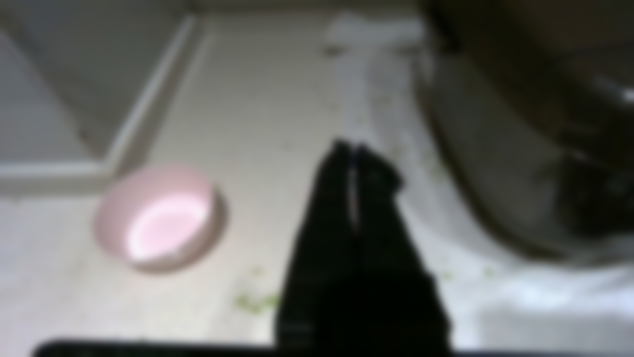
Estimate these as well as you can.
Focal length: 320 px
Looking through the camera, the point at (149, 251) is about 320 millimeters away.
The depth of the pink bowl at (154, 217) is 342 millimeters.
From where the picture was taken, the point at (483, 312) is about 278 millimeters away.
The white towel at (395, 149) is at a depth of 393 millimeters.
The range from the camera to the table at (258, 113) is 427 millimeters.
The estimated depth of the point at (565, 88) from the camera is 209 millimeters.
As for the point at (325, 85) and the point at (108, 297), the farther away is the point at (325, 85).
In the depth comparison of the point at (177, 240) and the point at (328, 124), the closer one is the point at (177, 240).
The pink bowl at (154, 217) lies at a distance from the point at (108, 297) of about 86 millimeters.
